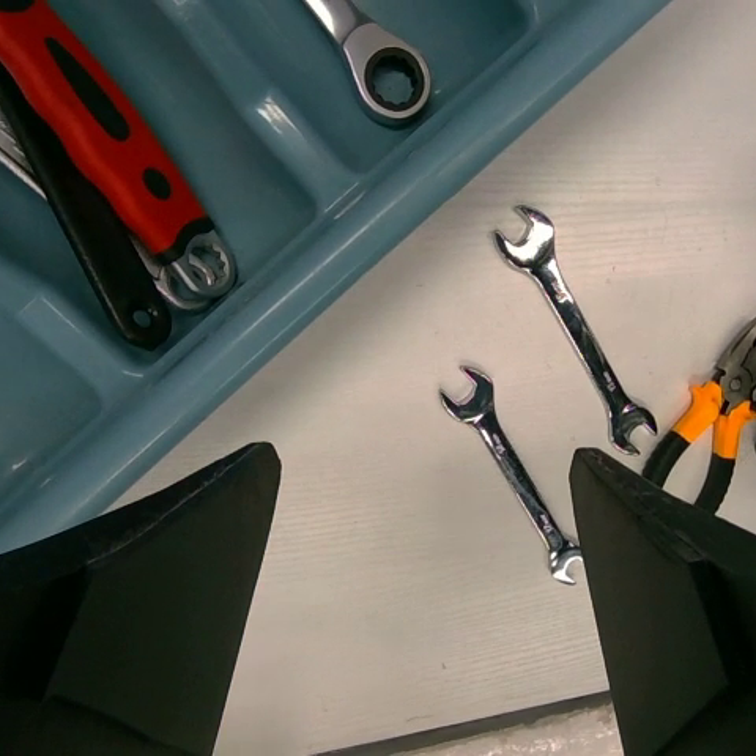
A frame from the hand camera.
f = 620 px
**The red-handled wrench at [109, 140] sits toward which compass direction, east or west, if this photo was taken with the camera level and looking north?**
West.

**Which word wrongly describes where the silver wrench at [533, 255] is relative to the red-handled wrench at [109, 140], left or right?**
Left.

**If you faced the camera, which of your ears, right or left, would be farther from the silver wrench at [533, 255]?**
Right.

